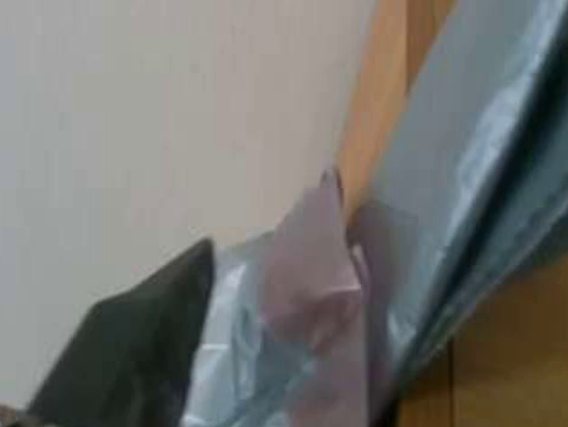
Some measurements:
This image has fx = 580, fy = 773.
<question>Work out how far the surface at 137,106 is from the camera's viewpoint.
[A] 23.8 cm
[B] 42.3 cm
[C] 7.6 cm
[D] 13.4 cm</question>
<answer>[B] 42.3 cm</answer>
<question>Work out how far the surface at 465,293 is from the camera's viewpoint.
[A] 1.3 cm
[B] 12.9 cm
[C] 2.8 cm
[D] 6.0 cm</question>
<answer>[B] 12.9 cm</answer>
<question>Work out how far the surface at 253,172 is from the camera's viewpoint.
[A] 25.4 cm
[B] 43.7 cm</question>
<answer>[B] 43.7 cm</answer>
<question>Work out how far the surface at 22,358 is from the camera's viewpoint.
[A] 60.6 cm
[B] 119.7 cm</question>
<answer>[A] 60.6 cm</answer>
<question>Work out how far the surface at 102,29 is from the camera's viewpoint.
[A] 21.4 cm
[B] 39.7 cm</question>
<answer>[B] 39.7 cm</answer>
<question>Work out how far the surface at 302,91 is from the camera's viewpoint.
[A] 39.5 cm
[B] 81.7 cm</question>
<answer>[A] 39.5 cm</answer>
